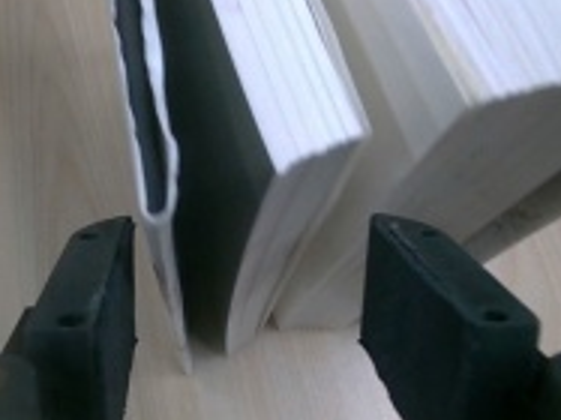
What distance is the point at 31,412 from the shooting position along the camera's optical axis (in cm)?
6.2

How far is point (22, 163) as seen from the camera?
0.291 meters

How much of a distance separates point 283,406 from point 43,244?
125 mm

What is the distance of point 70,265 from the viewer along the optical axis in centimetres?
9.0

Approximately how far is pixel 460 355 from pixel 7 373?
5.2 centimetres

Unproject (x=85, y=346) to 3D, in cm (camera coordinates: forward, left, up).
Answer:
(7.3, 2.3, -1.6)

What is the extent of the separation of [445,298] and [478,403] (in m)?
0.013

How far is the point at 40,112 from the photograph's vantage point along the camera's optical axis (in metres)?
0.300

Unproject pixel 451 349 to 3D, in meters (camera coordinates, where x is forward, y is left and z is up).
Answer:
(0.081, -0.020, -0.017)

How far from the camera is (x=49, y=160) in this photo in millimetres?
292

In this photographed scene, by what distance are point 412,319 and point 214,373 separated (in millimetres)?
190

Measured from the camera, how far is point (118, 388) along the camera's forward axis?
87 mm

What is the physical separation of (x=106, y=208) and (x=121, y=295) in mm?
199

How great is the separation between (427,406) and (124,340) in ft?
0.145

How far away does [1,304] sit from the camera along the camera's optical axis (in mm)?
269

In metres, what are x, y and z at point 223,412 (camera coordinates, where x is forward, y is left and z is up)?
(0.265, 0.024, -0.083)

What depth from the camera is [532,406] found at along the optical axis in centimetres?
7.8

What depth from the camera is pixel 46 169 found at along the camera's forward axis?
0.954 ft
